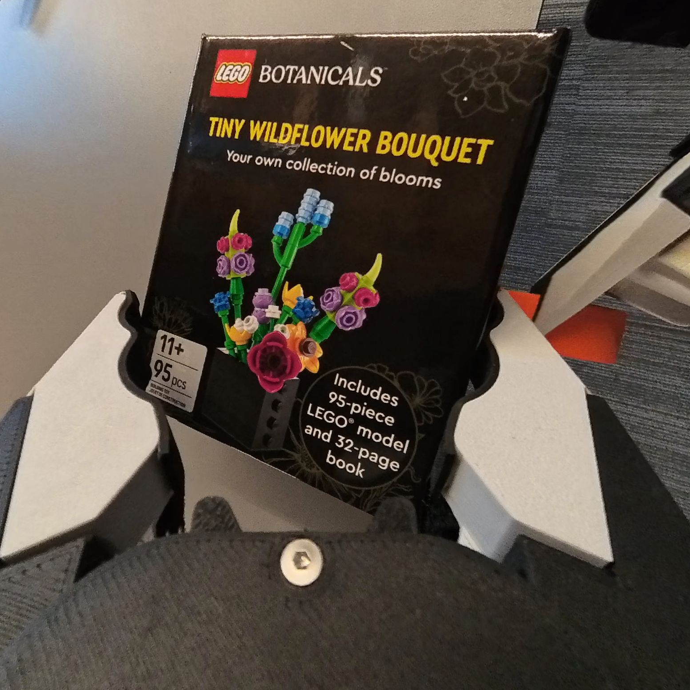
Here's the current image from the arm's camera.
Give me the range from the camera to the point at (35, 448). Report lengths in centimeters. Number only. 6.7
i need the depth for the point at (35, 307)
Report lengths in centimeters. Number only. 22.4
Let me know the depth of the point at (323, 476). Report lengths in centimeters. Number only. 10.8
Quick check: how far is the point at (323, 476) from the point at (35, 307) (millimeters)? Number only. 243
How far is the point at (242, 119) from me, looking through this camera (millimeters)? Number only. 106
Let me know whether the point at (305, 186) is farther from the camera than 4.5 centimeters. yes
